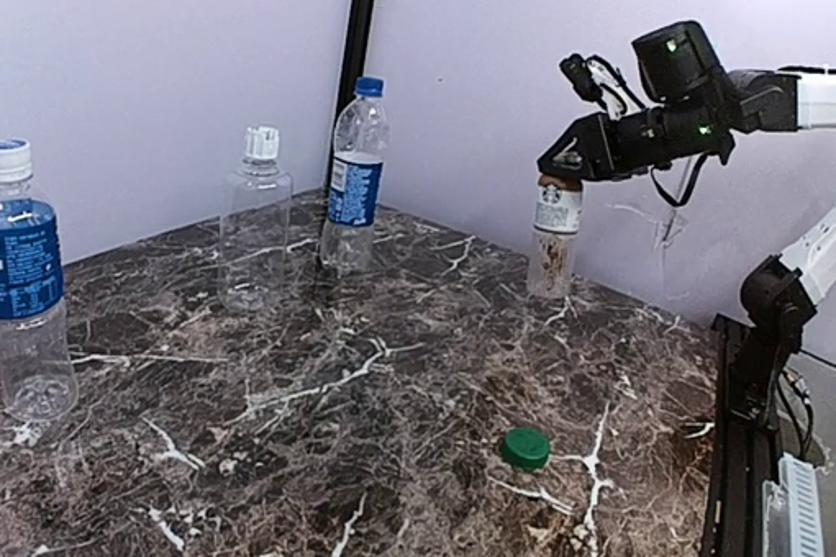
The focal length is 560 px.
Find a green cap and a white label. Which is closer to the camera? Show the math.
Green cap: pixel (527, 448), depth ≈ 42.5 cm
White label: pixel (559, 207), depth ≈ 59.5 cm
Depths: 42.5 < 59.5
Closer: green cap
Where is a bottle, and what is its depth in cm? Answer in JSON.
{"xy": [15, 254], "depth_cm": 30.8}
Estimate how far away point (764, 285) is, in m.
0.518
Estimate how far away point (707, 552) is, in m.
0.346
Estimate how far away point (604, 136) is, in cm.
50.7
